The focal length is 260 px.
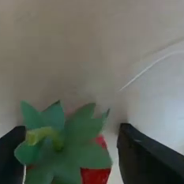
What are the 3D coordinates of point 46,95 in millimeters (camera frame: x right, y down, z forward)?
(-21, 1, 114)

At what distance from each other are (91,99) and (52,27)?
0.125 feet

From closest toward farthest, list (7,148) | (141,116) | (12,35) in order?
(7,148)
(12,35)
(141,116)

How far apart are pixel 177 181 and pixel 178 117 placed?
6.8 cm

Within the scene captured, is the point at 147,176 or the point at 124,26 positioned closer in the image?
the point at 147,176

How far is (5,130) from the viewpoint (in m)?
0.122

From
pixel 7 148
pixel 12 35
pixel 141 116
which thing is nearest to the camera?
pixel 7 148

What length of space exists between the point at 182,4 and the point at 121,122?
0.057m

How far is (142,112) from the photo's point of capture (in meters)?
0.126

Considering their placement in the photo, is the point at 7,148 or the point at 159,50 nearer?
the point at 7,148

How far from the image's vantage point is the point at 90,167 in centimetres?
9.9

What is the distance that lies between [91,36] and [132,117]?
0.046m

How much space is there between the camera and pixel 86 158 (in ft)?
0.323

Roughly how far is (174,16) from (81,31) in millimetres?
35

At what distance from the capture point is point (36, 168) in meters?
0.092

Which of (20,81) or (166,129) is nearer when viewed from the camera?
(20,81)

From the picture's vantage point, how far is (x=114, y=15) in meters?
0.101

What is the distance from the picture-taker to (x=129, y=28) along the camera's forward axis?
0.104 m

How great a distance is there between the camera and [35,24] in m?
0.098

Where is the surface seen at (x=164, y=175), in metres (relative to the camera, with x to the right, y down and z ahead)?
(0.018, 0.022, 0.071)

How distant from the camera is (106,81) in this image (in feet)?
0.378

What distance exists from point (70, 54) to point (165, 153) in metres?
0.052

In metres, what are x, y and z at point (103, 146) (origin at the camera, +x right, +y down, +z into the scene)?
(0.004, 0.022, 0.105)
